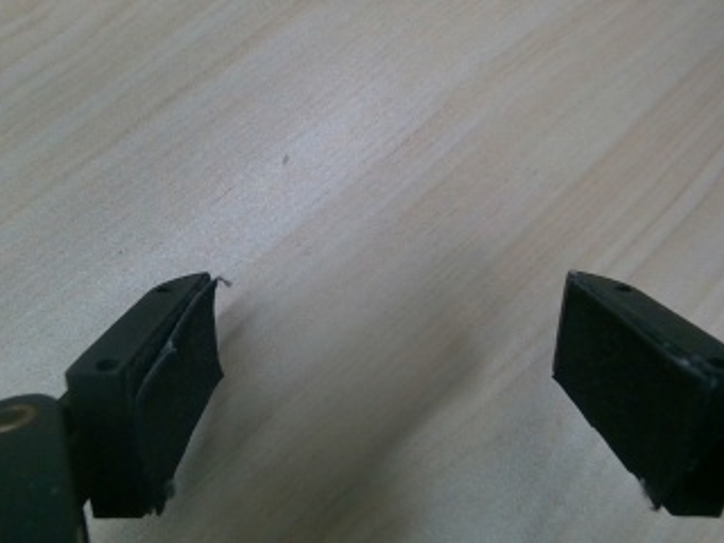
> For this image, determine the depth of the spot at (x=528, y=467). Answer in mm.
Close to 120mm.
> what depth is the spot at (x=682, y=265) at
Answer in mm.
About 137mm from the camera.
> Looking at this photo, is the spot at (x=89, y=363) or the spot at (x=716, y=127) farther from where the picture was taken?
The spot at (x=716, y=127) is further.
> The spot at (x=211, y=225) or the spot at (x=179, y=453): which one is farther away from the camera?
The spot at (x=211, y=225) is the farther one.
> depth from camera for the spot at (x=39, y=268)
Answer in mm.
111mm, roughly.
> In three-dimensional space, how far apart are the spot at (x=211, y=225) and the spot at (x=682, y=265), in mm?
About 125mm apart.
